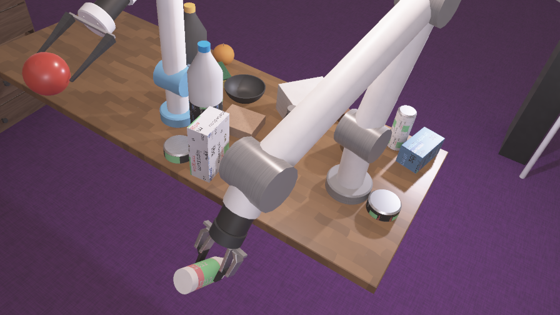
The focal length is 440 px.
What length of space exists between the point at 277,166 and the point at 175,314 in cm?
119.4

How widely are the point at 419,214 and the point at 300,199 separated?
3.970 feet

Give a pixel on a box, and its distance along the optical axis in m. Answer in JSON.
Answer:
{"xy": [244, 122], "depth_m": 1.279}

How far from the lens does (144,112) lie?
1.323m

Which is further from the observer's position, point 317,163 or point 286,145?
point 317,163

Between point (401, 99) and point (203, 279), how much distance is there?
2328 mm

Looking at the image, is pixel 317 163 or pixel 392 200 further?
pixel 317 163

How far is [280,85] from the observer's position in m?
1.325

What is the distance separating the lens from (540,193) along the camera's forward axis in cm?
232.5

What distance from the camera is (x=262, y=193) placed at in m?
0.699

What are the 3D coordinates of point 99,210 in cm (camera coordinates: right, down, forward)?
(-81.8, 24.2, 199.1)

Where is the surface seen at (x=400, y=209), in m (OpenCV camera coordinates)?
(0.299, 0.130, 1.091)

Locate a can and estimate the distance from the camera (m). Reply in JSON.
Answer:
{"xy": [176, 149], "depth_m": 1.169}

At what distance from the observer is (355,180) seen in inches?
43.28

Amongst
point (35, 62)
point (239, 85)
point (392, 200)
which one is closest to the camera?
point (35, 62)

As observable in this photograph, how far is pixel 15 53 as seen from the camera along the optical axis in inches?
58.46

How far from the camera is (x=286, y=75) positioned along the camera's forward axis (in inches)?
114.94

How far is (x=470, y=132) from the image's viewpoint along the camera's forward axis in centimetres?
264.8

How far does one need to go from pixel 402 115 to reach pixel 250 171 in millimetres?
643
